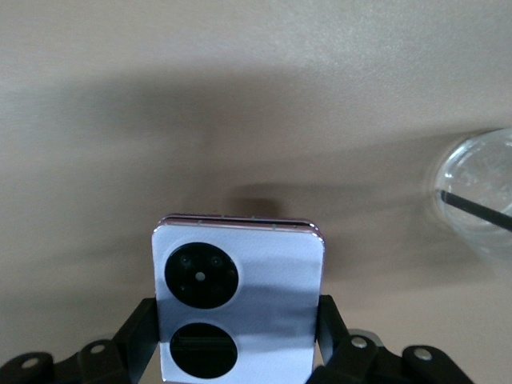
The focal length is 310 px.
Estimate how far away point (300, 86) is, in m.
0.159
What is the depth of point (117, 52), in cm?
15.4
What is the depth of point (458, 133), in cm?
16.7
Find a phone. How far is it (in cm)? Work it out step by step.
Location: (238, 279)
Edge pixels: (157, 299), (318, 299)
Size in the image = 318 - 157 = 161 px
Physical size ≈ 7.3 cm
Depth = focal length * physical size / size in the image = 310 * 7.3 / 161 = 14.1 cm
